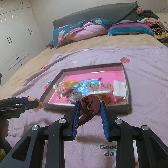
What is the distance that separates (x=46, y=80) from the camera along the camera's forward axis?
0.50 m

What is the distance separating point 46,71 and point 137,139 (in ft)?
1.93

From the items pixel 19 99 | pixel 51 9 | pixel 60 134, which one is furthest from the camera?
pixel 51 9

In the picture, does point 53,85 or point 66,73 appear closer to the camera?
point 53,85

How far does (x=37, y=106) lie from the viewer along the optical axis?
20.4 centimetres

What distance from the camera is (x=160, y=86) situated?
0.745 ft

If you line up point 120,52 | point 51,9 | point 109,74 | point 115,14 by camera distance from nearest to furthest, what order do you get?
1. point 109,74
2. point 120,52
3. point 115,14
4. point 51,9

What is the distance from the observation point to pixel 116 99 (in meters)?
0.24

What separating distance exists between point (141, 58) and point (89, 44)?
0.66 meters

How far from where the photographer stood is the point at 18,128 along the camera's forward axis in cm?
26.6

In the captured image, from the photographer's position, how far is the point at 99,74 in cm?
40.1

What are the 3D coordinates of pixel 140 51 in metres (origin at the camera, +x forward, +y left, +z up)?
(0.475, -0.358, 0.211)

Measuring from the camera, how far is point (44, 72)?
2.005ft

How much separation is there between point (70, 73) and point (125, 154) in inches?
17.57

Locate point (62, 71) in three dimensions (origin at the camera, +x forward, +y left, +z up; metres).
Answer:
(0.467, 0.114, 0.066)

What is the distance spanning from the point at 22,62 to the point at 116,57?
2464mm

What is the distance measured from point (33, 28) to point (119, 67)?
9.919 ft

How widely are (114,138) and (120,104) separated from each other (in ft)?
0.51

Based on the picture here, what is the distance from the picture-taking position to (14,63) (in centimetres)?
178.0

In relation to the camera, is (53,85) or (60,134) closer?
(60,134)

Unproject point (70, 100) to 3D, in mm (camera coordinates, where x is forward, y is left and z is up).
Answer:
(298, 43, -56)

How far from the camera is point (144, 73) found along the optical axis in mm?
304
